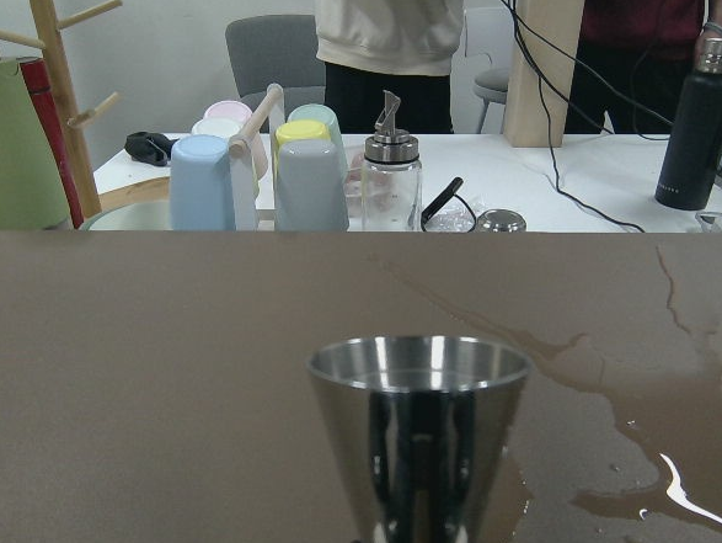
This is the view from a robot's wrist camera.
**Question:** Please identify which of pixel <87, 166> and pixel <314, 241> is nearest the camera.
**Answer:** Pixel <314, 241>

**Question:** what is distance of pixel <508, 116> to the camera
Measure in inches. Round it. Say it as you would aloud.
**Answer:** Forty-three inches

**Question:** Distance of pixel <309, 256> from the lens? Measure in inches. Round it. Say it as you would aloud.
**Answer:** Eighteen inches

